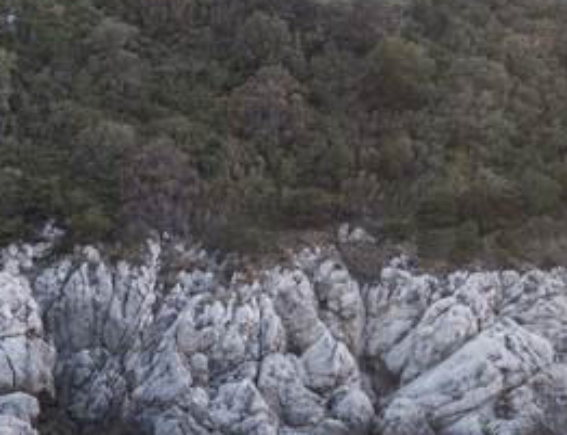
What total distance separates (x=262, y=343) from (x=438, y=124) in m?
15.3

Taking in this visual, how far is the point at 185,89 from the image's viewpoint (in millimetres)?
40999

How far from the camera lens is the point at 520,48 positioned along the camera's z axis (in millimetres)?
44853

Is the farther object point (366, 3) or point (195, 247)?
point (366, 3)

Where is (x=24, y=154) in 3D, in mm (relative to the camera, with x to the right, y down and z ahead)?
(-11993, -2869, 35153)

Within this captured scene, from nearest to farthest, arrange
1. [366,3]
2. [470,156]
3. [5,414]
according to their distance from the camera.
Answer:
1. [5,414]
2. [470,156]
3. [366,3]

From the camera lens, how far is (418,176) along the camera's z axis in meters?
36.8

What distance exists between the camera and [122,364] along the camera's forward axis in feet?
99.1

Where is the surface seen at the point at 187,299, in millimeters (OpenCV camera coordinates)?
(-3868, 3189, 31319)

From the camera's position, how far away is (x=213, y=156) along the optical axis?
36.5m

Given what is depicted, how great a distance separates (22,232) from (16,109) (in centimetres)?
861

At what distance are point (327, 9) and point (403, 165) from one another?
13298mm

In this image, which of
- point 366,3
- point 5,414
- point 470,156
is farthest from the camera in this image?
point 366,3

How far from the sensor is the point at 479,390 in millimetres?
29226

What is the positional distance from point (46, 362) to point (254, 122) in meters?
16.1

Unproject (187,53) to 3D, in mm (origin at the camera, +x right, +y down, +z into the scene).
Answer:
(-5496, -9372, 43768)

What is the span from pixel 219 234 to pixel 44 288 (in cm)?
759

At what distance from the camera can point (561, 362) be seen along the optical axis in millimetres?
30523

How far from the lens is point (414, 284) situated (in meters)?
32.4

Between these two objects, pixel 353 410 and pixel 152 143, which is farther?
pixel 152 143

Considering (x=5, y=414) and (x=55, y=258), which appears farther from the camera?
(x=55, y=258)

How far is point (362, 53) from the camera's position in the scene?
44.7 meters

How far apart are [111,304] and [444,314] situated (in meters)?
12.7
